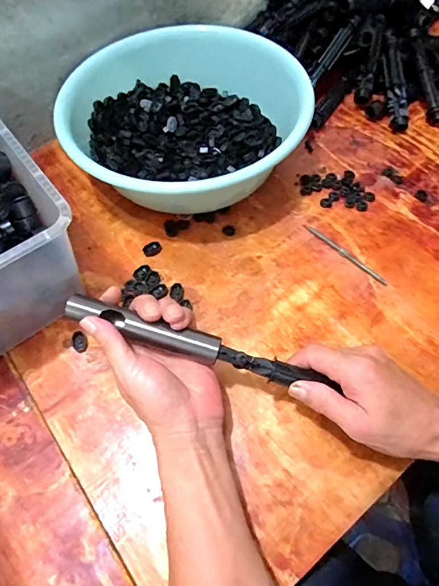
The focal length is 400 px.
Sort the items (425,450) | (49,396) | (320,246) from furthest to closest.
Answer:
(320,246), (49,396), (425,450)

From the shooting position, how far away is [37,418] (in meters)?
0.392

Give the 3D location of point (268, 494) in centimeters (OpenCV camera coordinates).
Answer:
(4.3, 17.7, 35.1)

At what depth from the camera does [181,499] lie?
0.306 m

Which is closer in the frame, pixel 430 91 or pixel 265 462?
pixel 265 462

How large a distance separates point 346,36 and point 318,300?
0.415 metres

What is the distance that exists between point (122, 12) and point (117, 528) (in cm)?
61.2

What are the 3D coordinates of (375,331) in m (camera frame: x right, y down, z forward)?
(0.166, 0.041, 0.422)

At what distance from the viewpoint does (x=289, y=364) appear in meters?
0.350

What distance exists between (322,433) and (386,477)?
2.51 inches

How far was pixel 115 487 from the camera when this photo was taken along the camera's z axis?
1.187ft

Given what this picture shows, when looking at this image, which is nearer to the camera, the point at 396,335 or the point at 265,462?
the point at 265,462

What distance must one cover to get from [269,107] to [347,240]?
0.740 feet

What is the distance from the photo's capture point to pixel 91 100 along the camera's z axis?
0.525m

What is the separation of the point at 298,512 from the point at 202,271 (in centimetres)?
26.3

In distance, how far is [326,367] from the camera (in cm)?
32.5

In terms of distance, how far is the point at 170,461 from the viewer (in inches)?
12.40

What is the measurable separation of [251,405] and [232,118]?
0.406 meters

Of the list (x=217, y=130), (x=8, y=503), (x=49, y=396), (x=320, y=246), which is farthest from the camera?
(x=217, y=130)

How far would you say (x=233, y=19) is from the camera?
64.8 cm

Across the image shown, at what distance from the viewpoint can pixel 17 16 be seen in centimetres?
46.1

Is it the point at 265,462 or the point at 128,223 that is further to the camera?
the point at 128,223

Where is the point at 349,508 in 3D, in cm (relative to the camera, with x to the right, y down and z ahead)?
(11.3, 18.7, 34.4)
